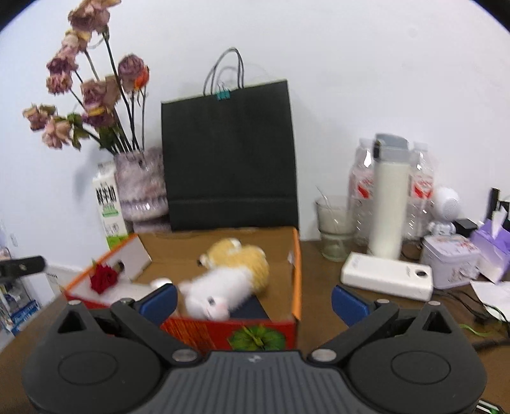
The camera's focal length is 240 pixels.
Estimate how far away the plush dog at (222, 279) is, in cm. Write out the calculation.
Physical span: about 12.0 cm
Edges: (186, 310), (260, 248)
Apparent span = sqrt((260 - 186)^2 + (310 - 248)^2) = 97 px
Depth = focal length * physical span / apparent span = 240 * 12.0 / 97 = 29.7 cm
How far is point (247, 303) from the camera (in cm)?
30.4
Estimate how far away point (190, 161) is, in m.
0.422
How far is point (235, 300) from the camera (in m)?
0.260
